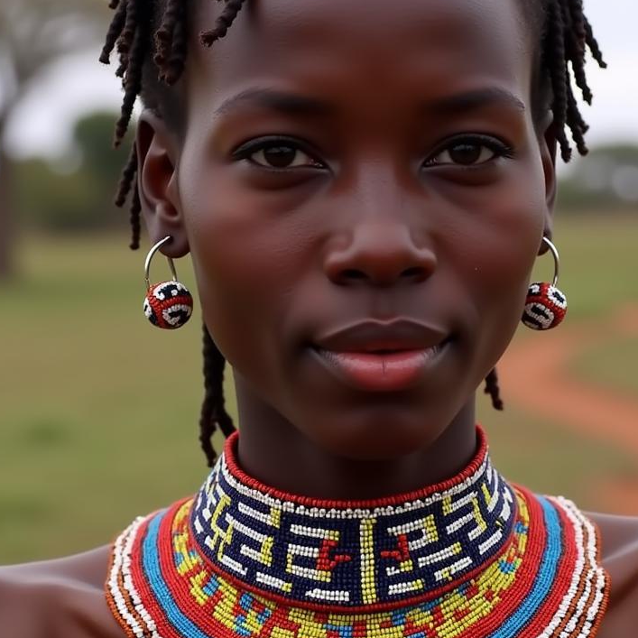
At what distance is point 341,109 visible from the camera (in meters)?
1.38

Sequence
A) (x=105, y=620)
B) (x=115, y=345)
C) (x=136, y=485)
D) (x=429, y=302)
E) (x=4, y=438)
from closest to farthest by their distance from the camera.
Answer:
(x=429, y=302)
(x=105, y=620)
(x=136, y=485)
(x=4, y=438)
(x=115, y=345)

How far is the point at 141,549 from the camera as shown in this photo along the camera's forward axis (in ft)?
5.79

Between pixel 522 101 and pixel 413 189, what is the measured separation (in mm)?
222

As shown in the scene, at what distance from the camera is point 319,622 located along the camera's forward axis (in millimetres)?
1550

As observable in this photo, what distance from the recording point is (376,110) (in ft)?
4.52

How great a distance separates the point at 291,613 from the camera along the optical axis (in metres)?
1.56

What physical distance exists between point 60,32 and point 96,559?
2467cm

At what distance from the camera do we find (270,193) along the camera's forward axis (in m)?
1.42

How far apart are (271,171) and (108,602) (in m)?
0.69

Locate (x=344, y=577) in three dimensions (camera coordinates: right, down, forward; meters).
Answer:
(0.03, 0.36, 1.54)

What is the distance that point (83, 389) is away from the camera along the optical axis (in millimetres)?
11484

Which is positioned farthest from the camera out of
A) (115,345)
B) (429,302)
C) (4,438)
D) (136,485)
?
(115,345)

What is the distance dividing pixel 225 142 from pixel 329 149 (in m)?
0.14

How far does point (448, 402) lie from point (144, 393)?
381 inches

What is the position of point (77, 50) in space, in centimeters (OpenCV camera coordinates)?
(-535, -596, 2517)

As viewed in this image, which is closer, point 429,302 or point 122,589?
point 429,302

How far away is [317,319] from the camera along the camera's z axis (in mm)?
1379

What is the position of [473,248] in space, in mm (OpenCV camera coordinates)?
(196, -89, 1413)

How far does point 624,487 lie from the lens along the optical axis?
692cm

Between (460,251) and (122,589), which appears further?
(122,589)

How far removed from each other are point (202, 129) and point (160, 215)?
0.72 feet

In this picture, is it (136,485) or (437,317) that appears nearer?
(437,317)
